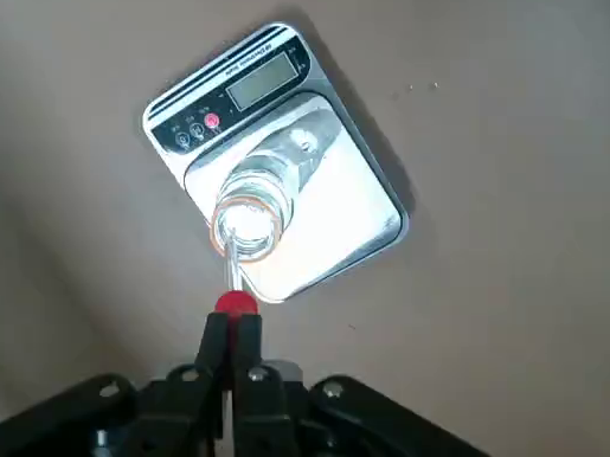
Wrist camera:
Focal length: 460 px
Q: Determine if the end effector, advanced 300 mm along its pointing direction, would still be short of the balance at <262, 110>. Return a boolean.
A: False
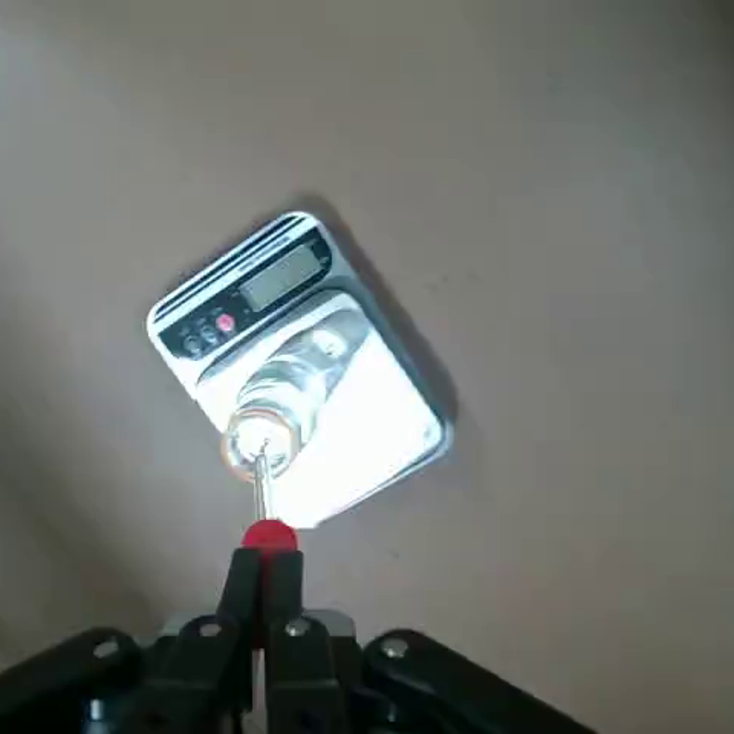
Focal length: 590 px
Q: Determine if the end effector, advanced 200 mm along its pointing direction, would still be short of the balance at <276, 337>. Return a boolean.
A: True
